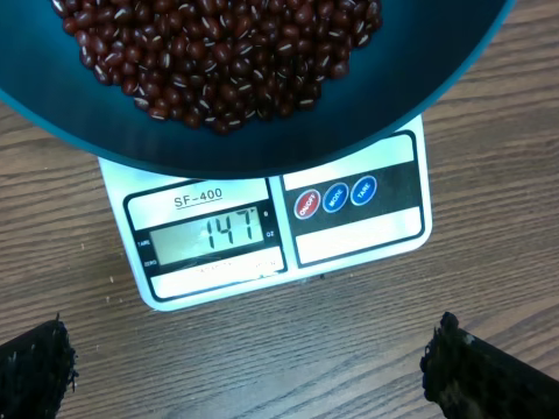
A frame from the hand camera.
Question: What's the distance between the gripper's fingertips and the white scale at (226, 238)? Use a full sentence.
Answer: The distance separating the white scale from the fingertips is 9.3 centimeters.

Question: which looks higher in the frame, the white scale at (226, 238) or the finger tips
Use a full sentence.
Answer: In the frame, the white scale at (226, 238) appears higher than the finger tips.

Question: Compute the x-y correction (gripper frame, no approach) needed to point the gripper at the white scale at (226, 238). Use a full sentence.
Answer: In the tool frame, pointing the fingers straight at the white scale at (226, 238) calls for a shift of 1.5 centimeters to the left and 2.1 centimeters down.

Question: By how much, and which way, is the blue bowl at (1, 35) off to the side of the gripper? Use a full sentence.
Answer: Centering the tool tip on the blue bowl calls for a sideways translation of 7.3 centimeters to the left.

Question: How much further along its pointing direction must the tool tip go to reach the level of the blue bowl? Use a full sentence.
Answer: Depth-wise, along the approach, the blue bowl lies in front of the fingers by 4.8 centimeters.

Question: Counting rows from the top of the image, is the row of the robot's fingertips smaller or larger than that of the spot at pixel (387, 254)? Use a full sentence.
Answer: The row number is larger for the robot's fingertips.

